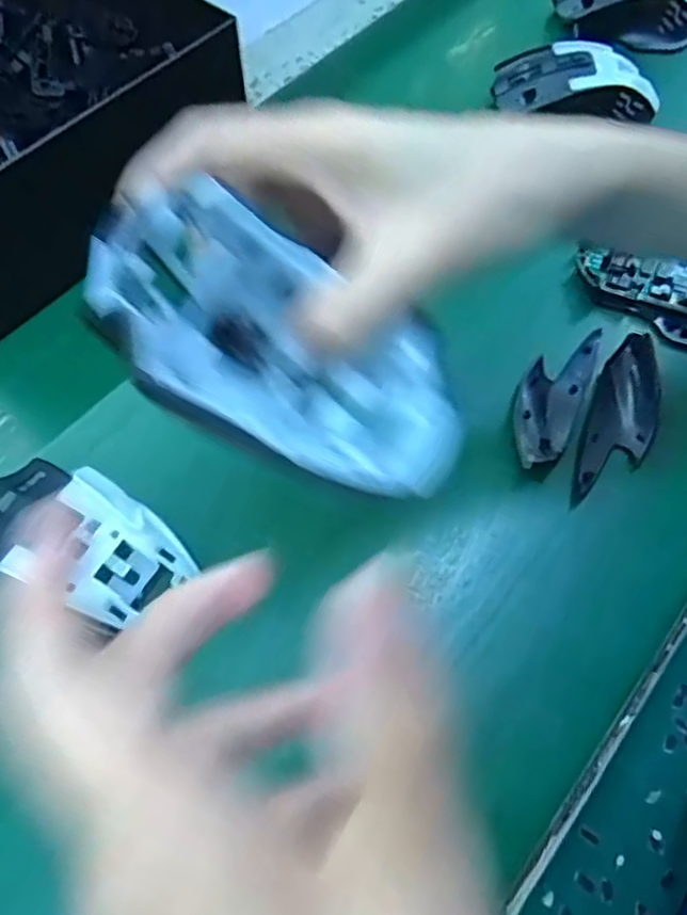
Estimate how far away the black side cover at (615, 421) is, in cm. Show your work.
Edge pixels: (631, 333), (579, 504)
True span ~ 9.5 cm
Apparent span = sqrt((631 - 579)**2 + (504 - 333)**2) = 179 px
Focal length ~ 680 px
Depth = focal length * true span / apparent span = 680 * 9.5 / 179 = 36.1 cm
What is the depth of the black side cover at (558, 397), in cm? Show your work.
Edge pixels: (594, 330), (542, 468)
True span ~ 7.9 cm
Apparent span = sqrt((594 - 542)**2 + (468 - 330)**2) = 147 px
Depth = focal length * true span / apparent span = 680 * 7.9 / 147 = 36.5 cm
